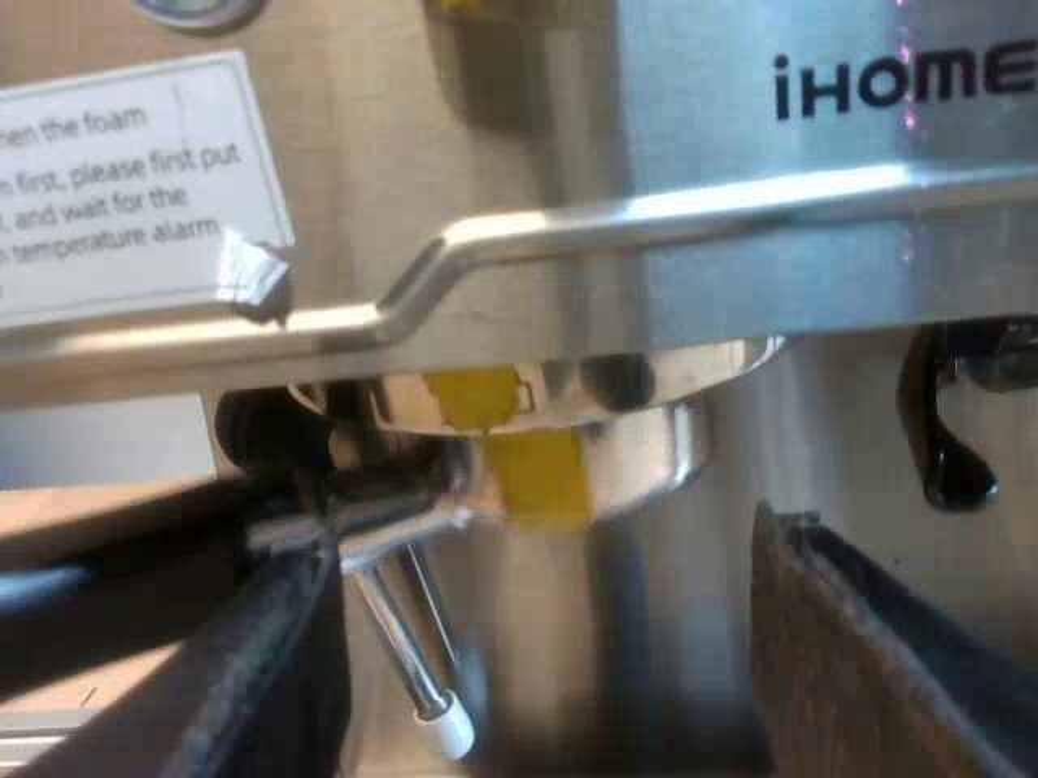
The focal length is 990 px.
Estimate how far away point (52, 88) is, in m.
0.109
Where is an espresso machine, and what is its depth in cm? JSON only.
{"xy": [811, 195], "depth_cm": 10.7}
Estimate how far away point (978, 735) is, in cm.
7.1
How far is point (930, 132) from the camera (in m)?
0.104
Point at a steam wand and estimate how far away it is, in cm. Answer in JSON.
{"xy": [399, 641], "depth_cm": 25.2}
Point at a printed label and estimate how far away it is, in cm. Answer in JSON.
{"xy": [128, 179], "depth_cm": 11.3}
